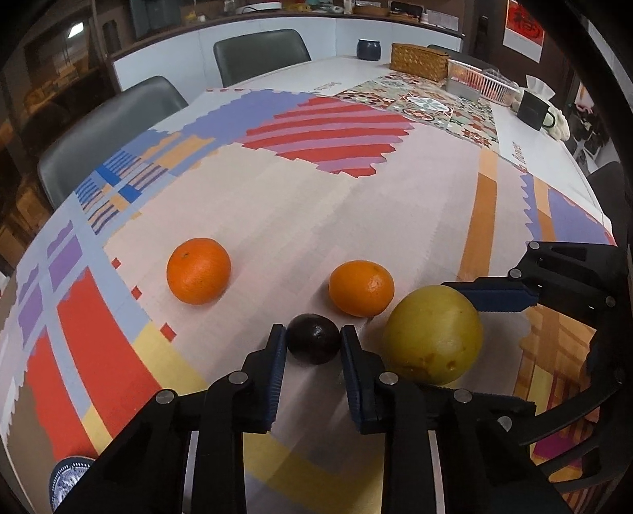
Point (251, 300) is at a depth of 14.4cm.
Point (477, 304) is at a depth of 10.9cm.
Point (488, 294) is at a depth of 10.2cm.
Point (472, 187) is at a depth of 20.9cm.
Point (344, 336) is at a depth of 10.9cm.
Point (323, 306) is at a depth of 14.1cm.
